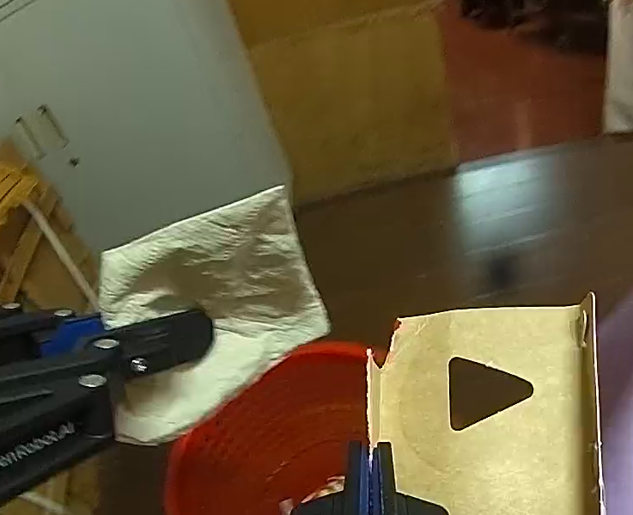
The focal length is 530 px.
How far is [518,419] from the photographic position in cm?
12.1

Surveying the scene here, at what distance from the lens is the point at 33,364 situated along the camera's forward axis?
0.13 m

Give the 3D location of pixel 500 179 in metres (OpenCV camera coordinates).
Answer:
(0.524, -0.235, 1.454)

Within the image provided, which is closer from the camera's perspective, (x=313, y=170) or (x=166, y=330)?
(x=166, y=330)

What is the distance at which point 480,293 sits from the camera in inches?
45.31

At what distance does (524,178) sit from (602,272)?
0.43 m

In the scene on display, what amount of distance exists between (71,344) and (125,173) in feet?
3.42

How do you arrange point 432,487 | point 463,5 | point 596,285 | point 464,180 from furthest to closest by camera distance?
point 463,5
point 464,180
point 596,285
point 432,487

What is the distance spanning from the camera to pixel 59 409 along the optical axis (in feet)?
0.39

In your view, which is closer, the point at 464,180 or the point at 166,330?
the point at 166,330

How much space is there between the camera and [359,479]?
0.10 meters

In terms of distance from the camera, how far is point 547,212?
129.5 cm

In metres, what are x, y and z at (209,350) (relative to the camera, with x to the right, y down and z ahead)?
(-0.041, 0.035, 0.197)

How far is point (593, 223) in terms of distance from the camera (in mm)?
1219

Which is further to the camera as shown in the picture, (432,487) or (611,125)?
(611,125)

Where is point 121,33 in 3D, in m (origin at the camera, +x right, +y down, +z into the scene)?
(-0.386, -0.445, 0.924)

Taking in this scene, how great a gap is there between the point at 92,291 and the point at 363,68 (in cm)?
93.1

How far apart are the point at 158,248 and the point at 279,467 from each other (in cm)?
34.8

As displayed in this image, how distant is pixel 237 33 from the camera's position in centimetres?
131.8

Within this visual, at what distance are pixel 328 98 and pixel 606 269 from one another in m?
0.88

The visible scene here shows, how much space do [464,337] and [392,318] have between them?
104.1cm

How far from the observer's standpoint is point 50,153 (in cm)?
106.8

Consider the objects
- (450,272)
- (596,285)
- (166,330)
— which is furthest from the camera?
(450,272)
